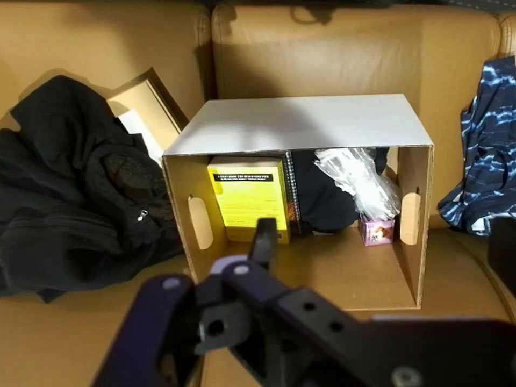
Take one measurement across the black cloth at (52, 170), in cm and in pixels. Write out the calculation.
True size ≈ 36.5 cm
Edges: (31, 93), (85, 290)
Size in pixels = sqrt((85 - 31)^2 + (290 - 93)^2) = 204 px
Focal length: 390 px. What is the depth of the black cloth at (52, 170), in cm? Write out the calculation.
Distance = focal length * true size / size in pixels = 390 * 36.5 / 204 = 69.8 cm
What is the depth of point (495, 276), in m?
0.826
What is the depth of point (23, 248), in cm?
65.8
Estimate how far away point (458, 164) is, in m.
0.885
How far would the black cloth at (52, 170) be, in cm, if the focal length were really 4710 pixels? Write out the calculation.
Distance = focal length * true size / size in pixels = 4710 * 36.5 / 204 = 842.7 cm
